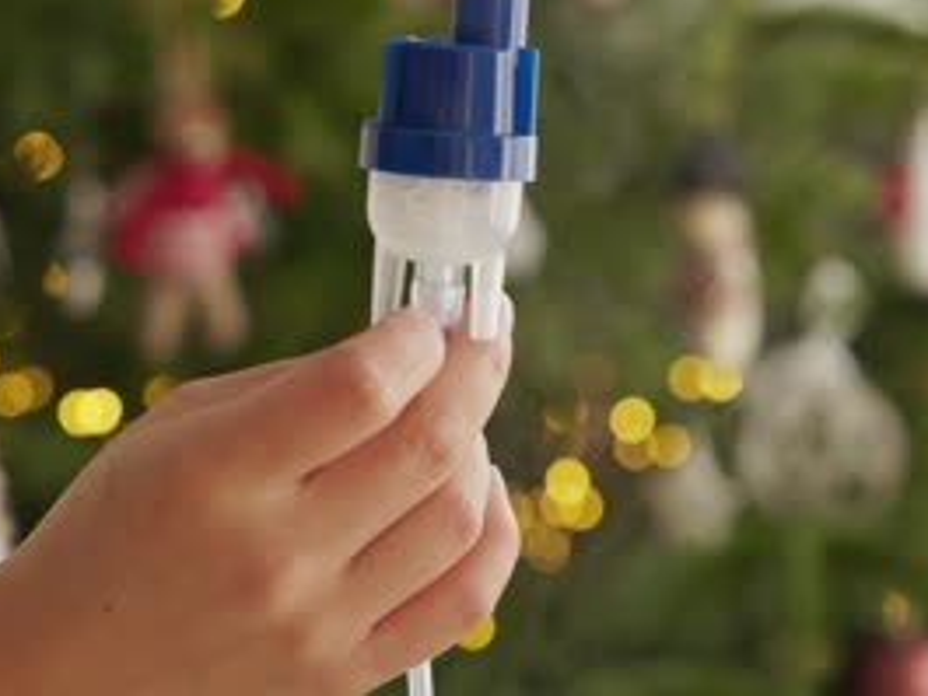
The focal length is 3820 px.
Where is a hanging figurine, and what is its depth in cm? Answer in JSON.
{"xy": [194, 211], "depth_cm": 146.6}
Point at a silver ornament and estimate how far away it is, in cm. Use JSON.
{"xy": [817, 431], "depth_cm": 159.9}
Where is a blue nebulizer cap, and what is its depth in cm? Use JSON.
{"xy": [464, 85], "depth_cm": 84.9}
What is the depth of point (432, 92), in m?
0.849
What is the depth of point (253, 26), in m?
1.473
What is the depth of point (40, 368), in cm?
155.8
